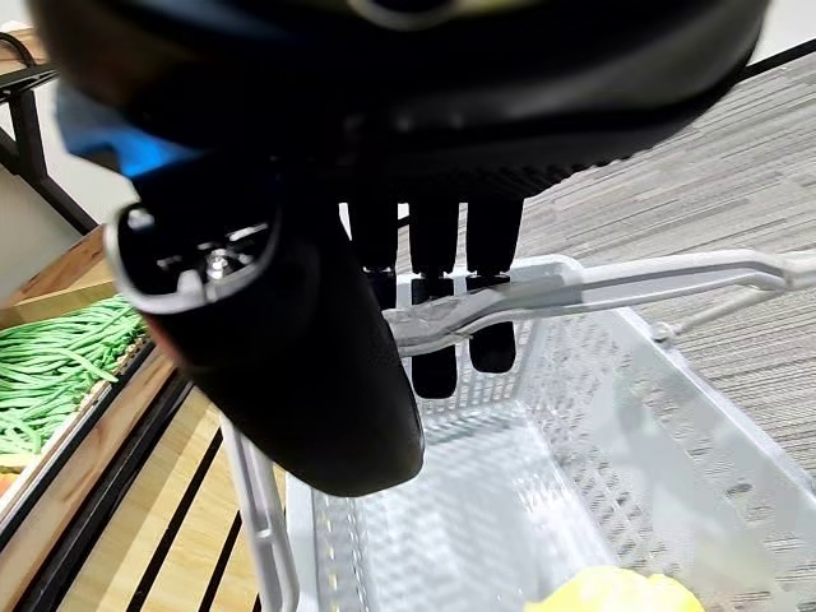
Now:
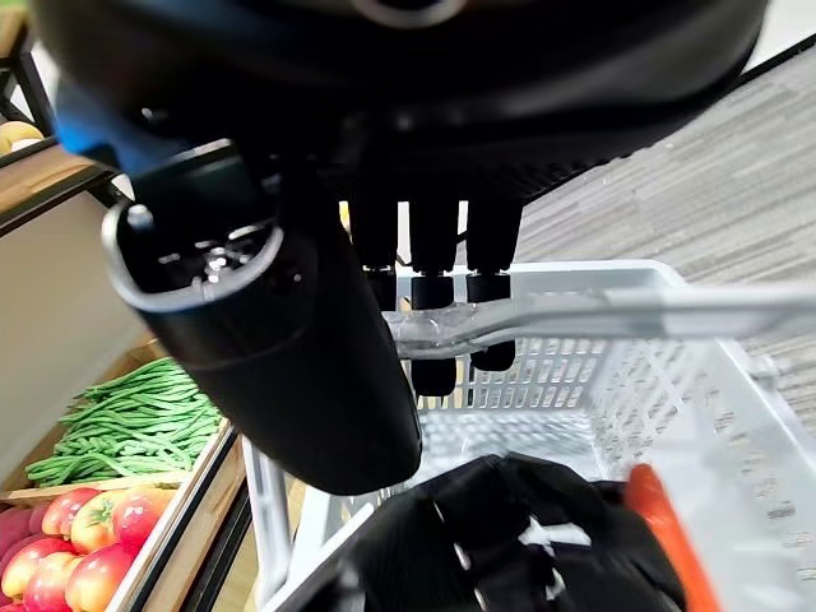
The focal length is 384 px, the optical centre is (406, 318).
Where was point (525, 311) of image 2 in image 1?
moved
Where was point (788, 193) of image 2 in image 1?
[678, 219]
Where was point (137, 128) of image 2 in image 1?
on the gripper
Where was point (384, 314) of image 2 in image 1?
on the gripper
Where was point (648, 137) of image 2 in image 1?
on the gripper
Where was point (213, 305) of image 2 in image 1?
on the gripper
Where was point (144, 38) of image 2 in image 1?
on the gripper
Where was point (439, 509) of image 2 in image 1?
moved
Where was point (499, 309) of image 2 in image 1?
moved
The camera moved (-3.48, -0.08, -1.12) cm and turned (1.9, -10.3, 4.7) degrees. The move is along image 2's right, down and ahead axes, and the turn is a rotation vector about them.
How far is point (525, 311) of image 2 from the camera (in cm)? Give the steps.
In image 1: it moved, so can't triangulate
Estimated depth ≈ 9.9 cm
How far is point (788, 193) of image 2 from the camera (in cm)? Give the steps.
In image 1: (678, 219)
Lens distortion: small
Corrected for the turn = (678, 219) rotated by (-1.9, 10.3, -4.7) degrees = (784, 189)
Disparity in x = 784 − 788 = -4 px, too small to triangulate
Estimated depth ≈ 100.4 cm
